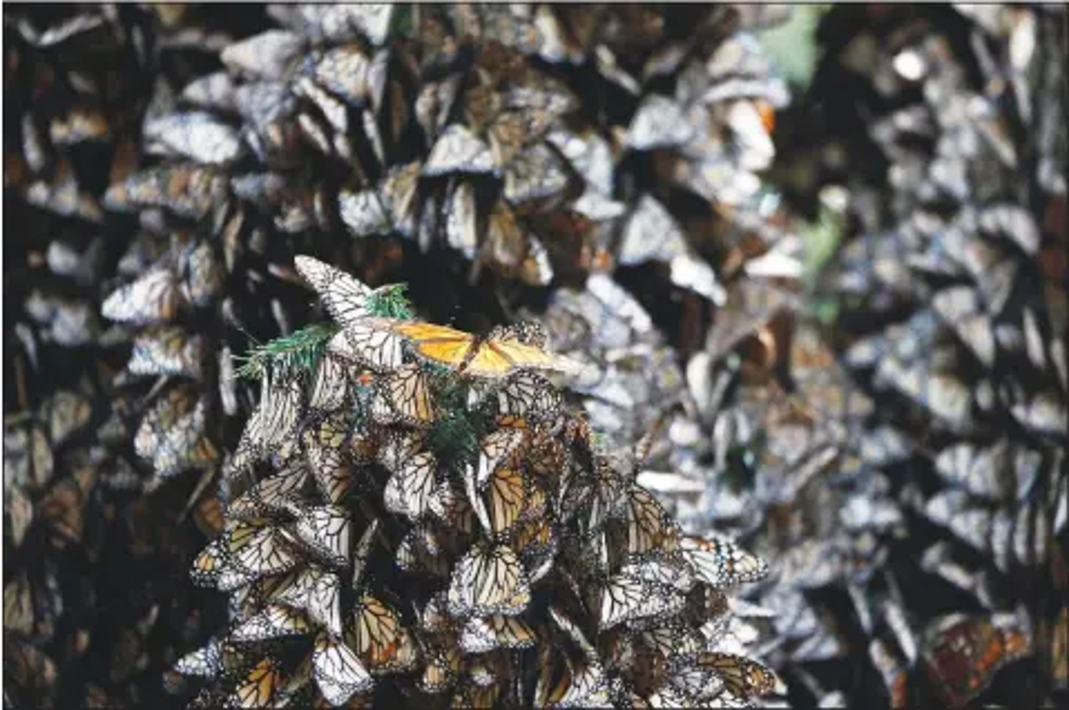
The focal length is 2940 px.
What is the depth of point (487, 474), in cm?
141.5
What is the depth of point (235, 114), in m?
1.722
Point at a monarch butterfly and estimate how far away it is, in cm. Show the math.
Position in the image: (478, 351)
Opposite edges: (389, 327), (572, 367)
Apparent size = √((572 - 389)² + (367 - 327)²) = 187 px
Actual size ≈ 9.0 cm
Depth = focal length × actual size / apparent size = 2940 × 9.0 / 187 = 141.5 cm
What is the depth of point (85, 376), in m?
1.791
